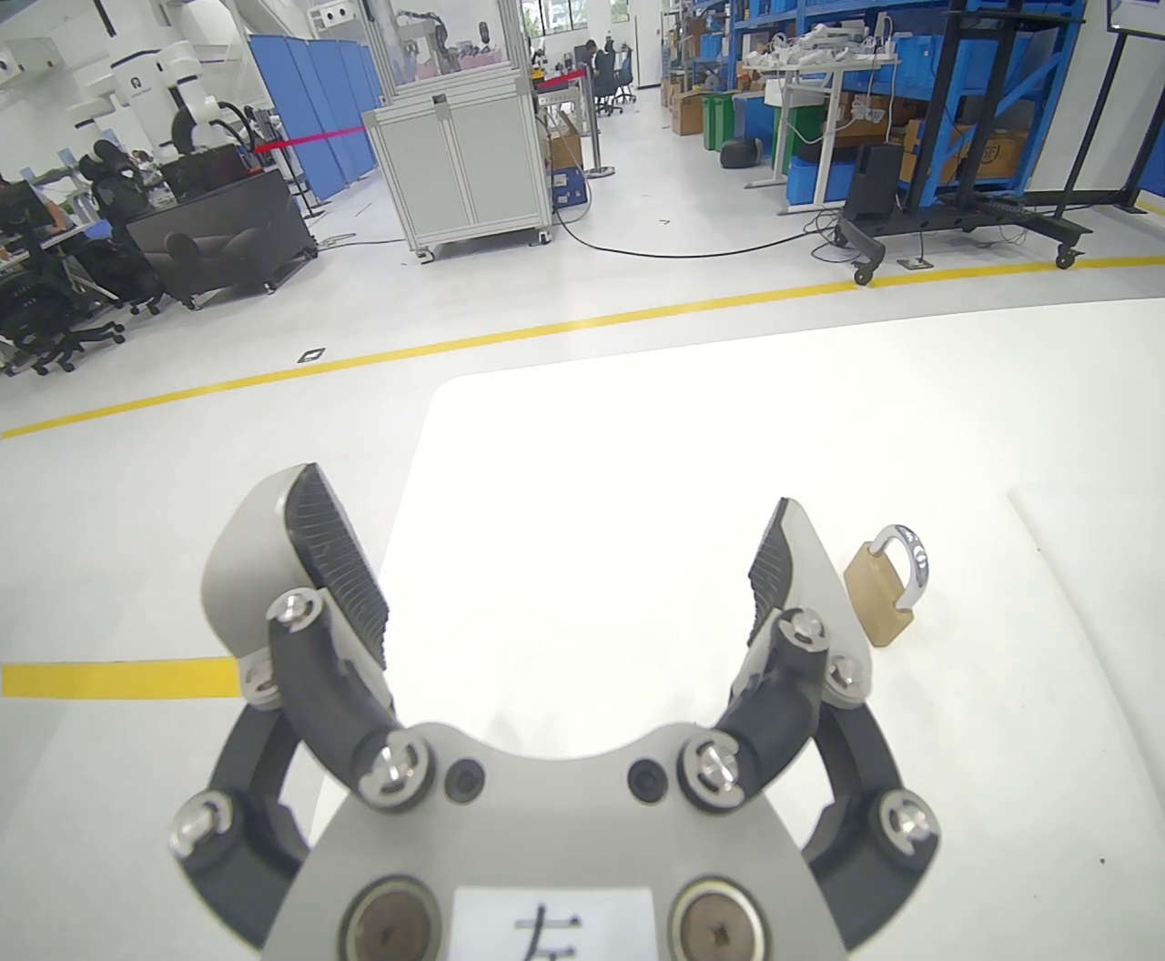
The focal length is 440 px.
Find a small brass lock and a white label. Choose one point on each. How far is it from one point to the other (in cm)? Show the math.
Small brass lock: pixel (884, 605), depth ≈ 21.1 cm
White label: pixel (495, 922), depth ≈ 4.6 cm
Difference across the image ≈ 16.7 cm
Depth difference = 21.1 − 4.6 = 16.5 cm
Distance = √(difference across the image² + depth difference²) = √(16.7² + 16.5²) = 23.5 cm
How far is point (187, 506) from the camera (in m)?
1.501
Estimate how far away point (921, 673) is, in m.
0.211
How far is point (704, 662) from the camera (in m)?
0.234
